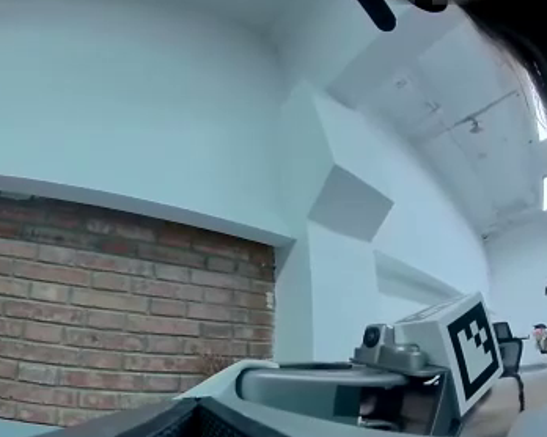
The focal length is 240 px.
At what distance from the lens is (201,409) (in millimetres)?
80

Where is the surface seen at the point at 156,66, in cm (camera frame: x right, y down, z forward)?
(-43.1, -66.8, 88.8)

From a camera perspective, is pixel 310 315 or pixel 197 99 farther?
pixel 197 99

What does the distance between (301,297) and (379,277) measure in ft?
2.578

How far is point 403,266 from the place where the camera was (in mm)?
1401

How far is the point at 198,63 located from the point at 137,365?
1.288 meters

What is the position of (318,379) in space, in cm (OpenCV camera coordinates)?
(3.2, 9.2, 12.4)

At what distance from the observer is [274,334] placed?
2.750ft

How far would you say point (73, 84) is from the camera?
24.57 inches

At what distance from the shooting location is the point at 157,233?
2.366 ft

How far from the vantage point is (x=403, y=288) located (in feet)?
5.098

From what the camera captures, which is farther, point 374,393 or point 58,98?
point 58,98

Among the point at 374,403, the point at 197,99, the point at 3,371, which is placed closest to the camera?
the point at 374,403

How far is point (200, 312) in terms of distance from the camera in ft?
2.290

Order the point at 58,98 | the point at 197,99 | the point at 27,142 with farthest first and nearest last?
the point at 197,99 > the point at 58,98 > the point at 27,142

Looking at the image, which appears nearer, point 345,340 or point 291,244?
point 345,340

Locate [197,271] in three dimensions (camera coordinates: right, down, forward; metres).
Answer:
(-0.249, 0.172, 0.753)

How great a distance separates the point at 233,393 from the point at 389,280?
154.0cm

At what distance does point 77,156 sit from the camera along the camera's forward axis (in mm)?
534

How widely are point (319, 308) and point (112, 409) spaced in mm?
714

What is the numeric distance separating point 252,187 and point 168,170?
303 mm

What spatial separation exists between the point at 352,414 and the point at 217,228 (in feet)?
2.366

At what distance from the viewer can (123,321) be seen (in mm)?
535
